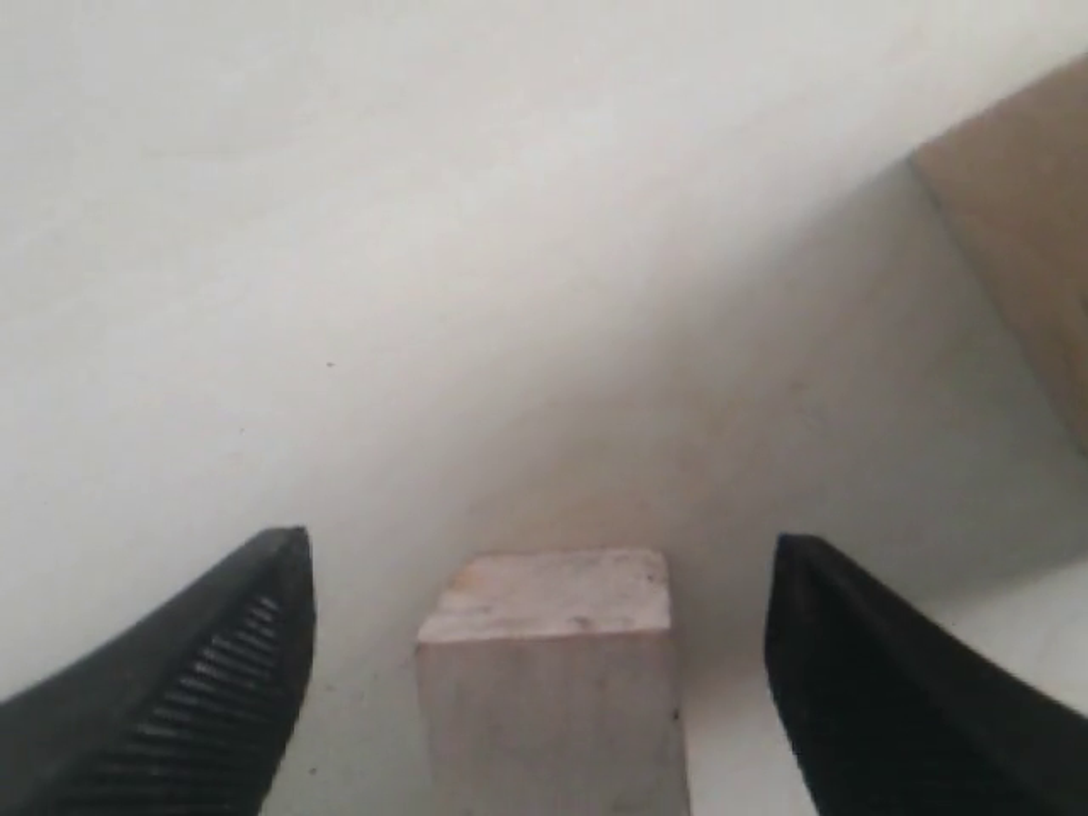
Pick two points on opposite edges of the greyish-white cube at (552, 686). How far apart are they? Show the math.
Physical size ~ 3.8 cm
Endpoints: (420, 693), (678, 680)
Size in the image = sqrt((678 - 420)**2 + (693 - 680)**2) = 258 px
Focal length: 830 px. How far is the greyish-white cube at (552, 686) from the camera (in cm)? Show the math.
Depth = focal length * physical size / size in the image = 830 * 3.8 / 258 = 12.2 cm
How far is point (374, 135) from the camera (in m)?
0.159
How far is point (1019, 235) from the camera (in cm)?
12.1
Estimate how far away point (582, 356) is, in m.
0.158
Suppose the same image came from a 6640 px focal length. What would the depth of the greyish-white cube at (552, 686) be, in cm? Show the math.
Depth = focal length * physical size / size in the image = 6640 * 3.8 / 258 = 97.8 cm
